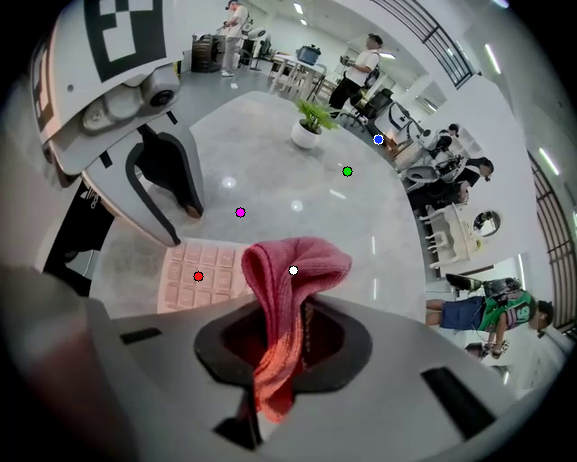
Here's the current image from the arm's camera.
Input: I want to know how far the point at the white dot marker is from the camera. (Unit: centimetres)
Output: 8.7 centimeters.
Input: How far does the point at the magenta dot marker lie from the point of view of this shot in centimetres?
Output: 17.0 centimeters.
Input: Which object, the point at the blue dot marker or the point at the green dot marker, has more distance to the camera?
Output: The point at the blue dot marker.
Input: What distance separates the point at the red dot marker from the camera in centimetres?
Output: 11.2 centimeters.
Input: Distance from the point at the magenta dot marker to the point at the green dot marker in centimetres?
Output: 26.3 centimeters.
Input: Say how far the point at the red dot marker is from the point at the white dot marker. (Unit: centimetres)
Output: 9.4 centimeters.
